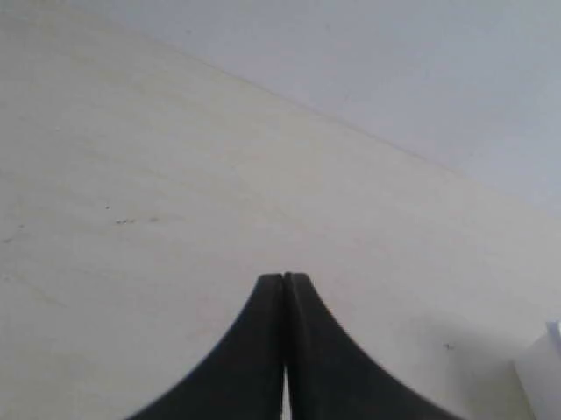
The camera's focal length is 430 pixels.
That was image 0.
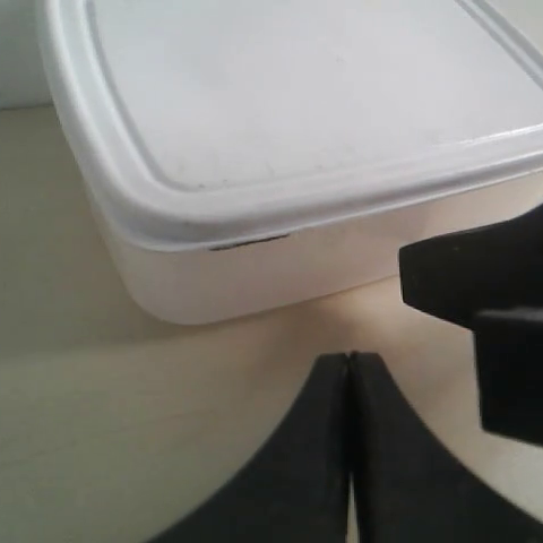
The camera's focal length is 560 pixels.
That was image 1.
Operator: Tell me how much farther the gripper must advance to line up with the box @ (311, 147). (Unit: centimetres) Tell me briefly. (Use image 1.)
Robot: The along-axis distance from the fingertips to the box @ (311, 147) works out to 7.2 centimeters.
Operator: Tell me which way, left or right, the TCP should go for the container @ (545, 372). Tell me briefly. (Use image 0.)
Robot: Measured against the claw, the container @ (545, 372) lies right.
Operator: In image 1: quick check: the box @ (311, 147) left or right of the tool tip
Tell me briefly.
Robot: With the gripper as reference, the box @ (311, 147) sits to the left.
